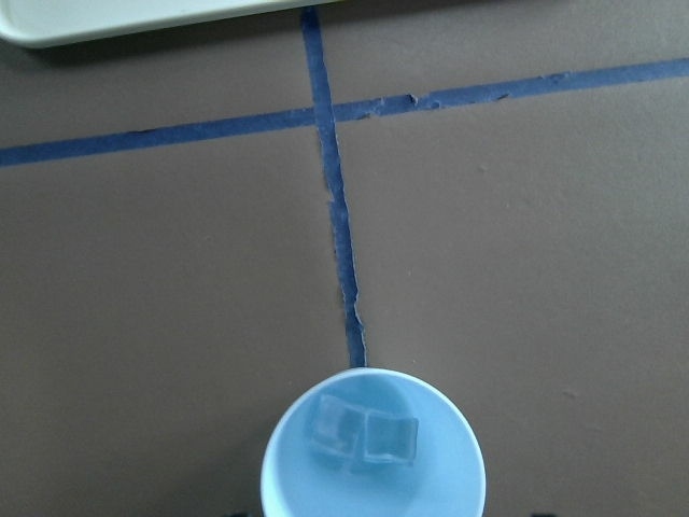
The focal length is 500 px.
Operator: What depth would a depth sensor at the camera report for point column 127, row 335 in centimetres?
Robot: about 25.6 centimeters
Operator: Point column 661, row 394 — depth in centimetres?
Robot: about 25.8 centimeters
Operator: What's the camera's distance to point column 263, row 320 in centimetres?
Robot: about 25.8 centimeters
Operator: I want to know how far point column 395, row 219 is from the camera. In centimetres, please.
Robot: about 26.4 centimeters
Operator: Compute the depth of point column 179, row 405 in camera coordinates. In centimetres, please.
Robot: about 25.3 centimeters
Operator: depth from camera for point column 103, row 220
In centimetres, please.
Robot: about 26.1 centimeters
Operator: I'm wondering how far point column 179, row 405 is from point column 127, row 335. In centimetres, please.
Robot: about 4.5 centimeters
